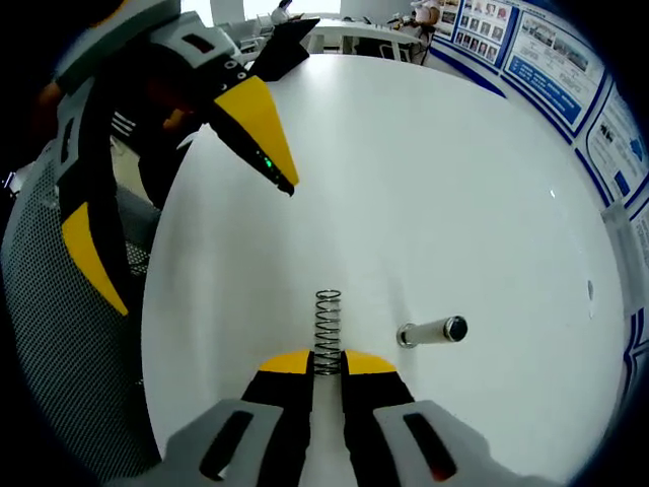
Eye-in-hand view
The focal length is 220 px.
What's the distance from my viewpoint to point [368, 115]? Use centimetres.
23.1 centimetres.

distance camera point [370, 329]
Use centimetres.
12.8 centimetres.

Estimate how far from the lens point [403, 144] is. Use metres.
0.206 metres.

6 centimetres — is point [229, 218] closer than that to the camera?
No.

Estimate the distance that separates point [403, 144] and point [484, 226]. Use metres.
0.123 metres.

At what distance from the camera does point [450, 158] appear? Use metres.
0.203 metres.

